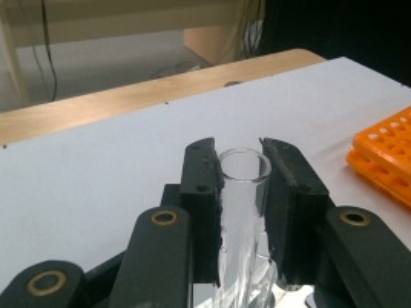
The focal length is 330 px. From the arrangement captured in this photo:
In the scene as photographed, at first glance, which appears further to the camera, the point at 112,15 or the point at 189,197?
the point at 112,15

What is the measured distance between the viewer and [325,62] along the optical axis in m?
0.622

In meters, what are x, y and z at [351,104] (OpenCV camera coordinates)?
(0.218, -0.073, 0.497)

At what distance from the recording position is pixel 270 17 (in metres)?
1.464

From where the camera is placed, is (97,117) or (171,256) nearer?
(171,256)

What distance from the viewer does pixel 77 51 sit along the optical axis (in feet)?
6.907

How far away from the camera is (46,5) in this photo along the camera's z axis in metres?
1.350

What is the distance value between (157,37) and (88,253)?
7.741ft

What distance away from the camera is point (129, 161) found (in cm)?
35.4

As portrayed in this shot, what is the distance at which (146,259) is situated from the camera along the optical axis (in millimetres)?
61

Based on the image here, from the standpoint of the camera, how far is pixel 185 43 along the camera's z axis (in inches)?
93.29

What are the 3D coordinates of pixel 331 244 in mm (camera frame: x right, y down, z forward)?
(27, 19, 71)

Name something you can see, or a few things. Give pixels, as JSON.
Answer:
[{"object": "clear glass test tube", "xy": [238, 231]}]

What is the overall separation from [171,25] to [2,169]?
1522mm

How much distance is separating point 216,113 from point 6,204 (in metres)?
0.264

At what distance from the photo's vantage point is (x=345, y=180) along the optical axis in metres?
0.362

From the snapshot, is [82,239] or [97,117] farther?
[97,117]

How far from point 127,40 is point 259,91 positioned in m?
2.033
